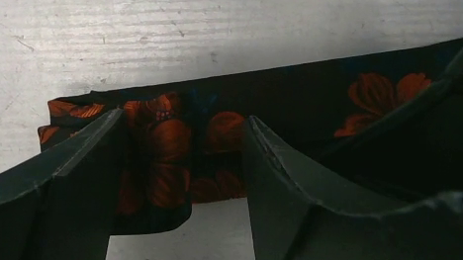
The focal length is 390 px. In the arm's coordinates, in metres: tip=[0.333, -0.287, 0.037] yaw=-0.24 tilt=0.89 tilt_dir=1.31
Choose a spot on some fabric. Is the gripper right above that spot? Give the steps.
Fabric: at (183, 154)
Going straight down, the gripper lands at: (182, 122)
Offset right in the picture ≈ 0.001 m
Offset up in the picture ≈ -0.012 m
Picture right, in the arm's axes = (cos(yaw), sin(yaw)) = (cos(-0.24), sin(-0.24)) = (0.971, -0.238)
Picture up, in the arm's axes = (-sin(yaw), cos(yaw)) = (0.238, 0.971)
Move = offset right * picture right + offset up * picture up = 0.001 * (0.971, -0.238) + (-0.012) * (0.238, 0.971) = (-0.002, -0.012) m
Goal = tip + move = (0.333, -0.287) + (-0.002, -0.012) = (0.331, -0.299) m
Length of the move = sqrt((-0.002)^2 + (-0.012)^2) = 0.012 m
Lined up (within 0.02 m)? 0.012 < 0.02, so yes
